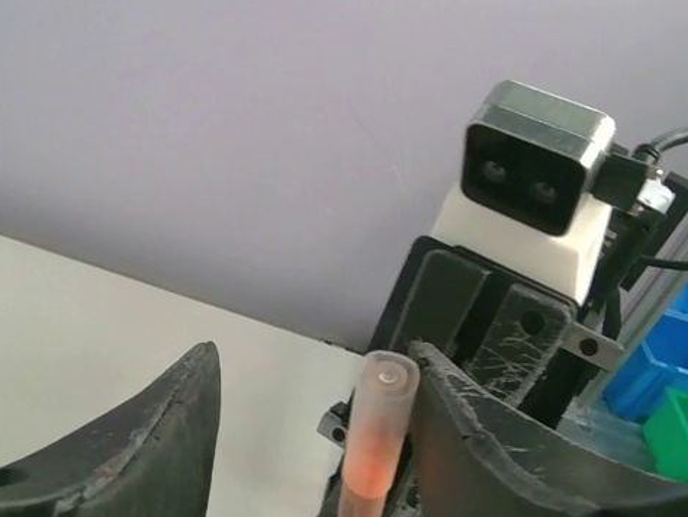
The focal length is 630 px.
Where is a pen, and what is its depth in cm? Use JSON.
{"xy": [367, 468], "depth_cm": 14.5}
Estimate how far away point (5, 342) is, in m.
0.702
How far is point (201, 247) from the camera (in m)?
0.878
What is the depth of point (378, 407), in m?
0.133
